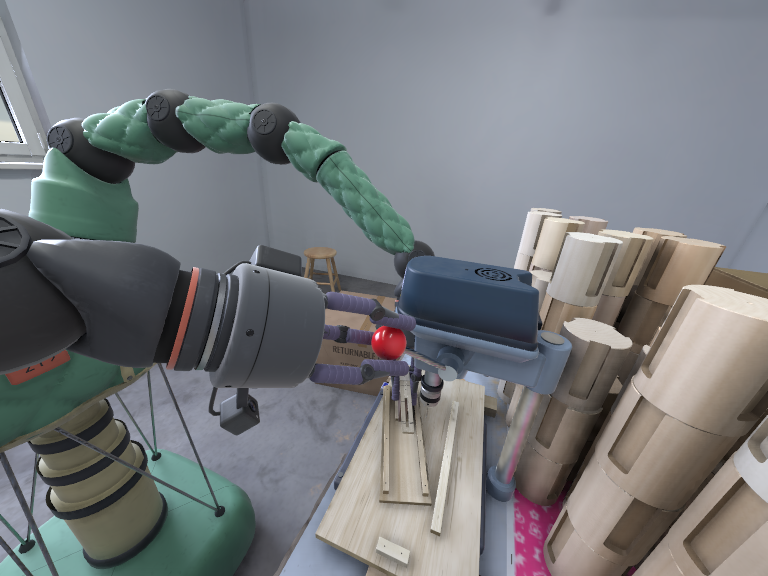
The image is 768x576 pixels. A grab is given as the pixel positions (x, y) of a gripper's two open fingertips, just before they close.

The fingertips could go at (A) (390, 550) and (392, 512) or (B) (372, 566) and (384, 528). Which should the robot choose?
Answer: B

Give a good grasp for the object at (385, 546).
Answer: [[387, 572], [397, 536]]

